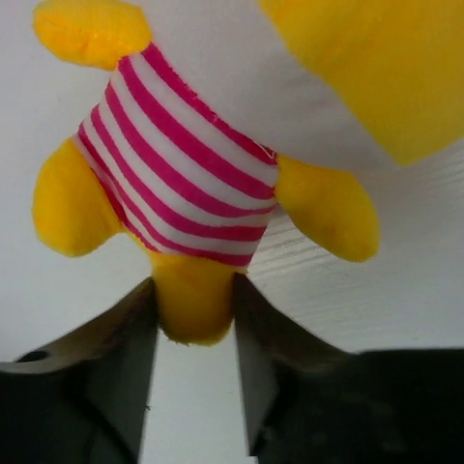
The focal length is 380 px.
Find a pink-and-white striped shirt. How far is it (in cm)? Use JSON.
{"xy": [189, 184], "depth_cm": 12.3}
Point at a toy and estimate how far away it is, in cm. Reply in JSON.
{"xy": [221, 86], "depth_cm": 10.4}
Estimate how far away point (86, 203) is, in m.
0.141
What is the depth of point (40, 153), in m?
0.242
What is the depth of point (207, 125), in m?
0.116
